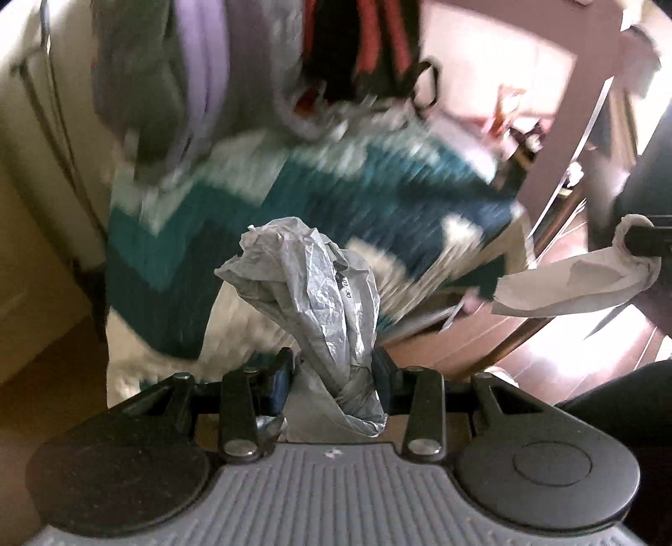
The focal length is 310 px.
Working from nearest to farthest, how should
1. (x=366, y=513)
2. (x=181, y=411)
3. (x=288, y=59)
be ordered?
1. (x=366, y=513)
2. (x=181, y=411)
3. (x=288, y=59)

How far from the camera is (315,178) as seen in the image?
16.69 inches

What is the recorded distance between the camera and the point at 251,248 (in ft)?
0.404

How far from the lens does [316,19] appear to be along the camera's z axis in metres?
0.436

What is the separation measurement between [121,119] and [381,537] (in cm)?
56.4

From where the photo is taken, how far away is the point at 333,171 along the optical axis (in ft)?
1.436

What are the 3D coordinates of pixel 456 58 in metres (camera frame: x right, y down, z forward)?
(0.345, -0.629, 0.675)

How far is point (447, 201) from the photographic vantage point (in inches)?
16.02

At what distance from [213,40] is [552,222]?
82.4 cm

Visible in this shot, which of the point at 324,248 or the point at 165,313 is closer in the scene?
the point at 324,248

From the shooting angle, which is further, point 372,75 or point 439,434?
point 372,75

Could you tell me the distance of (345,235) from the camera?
0.353 m

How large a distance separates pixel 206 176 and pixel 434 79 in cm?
52.6

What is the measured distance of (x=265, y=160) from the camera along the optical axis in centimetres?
45.2

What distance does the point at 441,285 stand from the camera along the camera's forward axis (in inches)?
18.71

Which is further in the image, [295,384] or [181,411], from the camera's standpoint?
[295,384]

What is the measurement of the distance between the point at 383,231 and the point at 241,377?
11.71 inches

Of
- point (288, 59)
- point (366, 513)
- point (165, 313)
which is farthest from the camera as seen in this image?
point (288, 59)

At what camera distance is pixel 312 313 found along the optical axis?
0.377ft

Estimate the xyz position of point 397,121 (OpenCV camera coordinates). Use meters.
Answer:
(0.124, -0.320, 0.563)

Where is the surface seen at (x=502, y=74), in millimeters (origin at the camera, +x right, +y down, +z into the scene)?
(554, -684, 761)

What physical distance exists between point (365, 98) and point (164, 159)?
1.308ft

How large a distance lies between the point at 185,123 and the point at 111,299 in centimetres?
24.9
